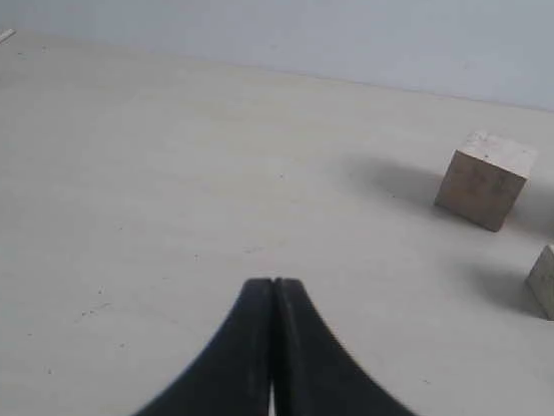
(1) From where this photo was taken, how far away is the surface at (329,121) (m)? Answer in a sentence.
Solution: The surface at (329,121) appears at a camera distance of 0.563 m.
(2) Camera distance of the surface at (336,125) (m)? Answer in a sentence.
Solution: Measured from the camera, the surface at (336,125) is 0.556 m away.
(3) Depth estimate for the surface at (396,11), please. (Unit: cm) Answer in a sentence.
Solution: Relative to the camera, the surface at (396,11) sits at a depth of 60.1 cm.
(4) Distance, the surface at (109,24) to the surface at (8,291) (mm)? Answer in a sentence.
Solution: The actual distance between the surface at (109,24) and the surface at (8,291) is close to 441 mm.
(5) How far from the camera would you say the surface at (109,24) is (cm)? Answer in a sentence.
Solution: From where the picture was taken, the surface at (109,24) is about 65.1 cm away.
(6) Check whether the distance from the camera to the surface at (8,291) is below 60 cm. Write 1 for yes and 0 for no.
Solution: 1
